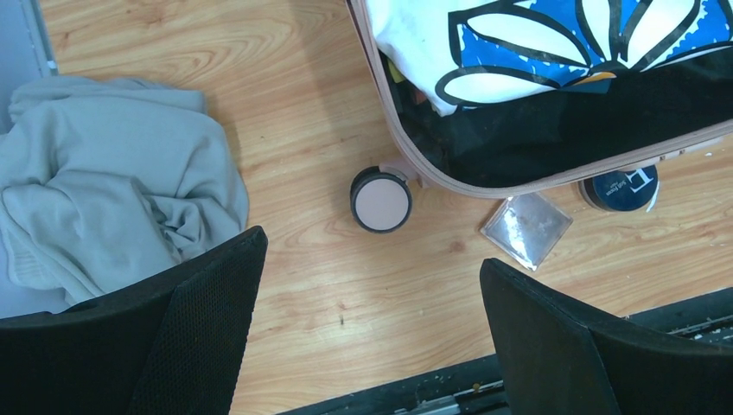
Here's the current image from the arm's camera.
**Question:** Say whether the spot at [702, 306] sits closer to the lens than the spot at [126, 94] does.
**Answer:** No

**Question:** Does the camera see the spot at [215, 270] from a shorter distance than the spot at [71, 59]?
**Answer:** Yes

**Question:** Which is farther out, the spot at [182, 201] or the spot at [186, 87]?
**Answer:** spot at [186, 87]

**Question:** Could you tell me how far apart the spot at [186, 87] and the spot at [71, 59] really are in centimetres? Just the number.
**Answer:** 12.2

**Question:** What's the distance from my viewpoint to the spot at [602, 94] in centimetres? Just the number.
**Answer:** 35.3

**Question:** Distance of the spot at [126, 94] relative to the spot at [702, 306] in centimetres? Just the number.
**Answer:** 59.7

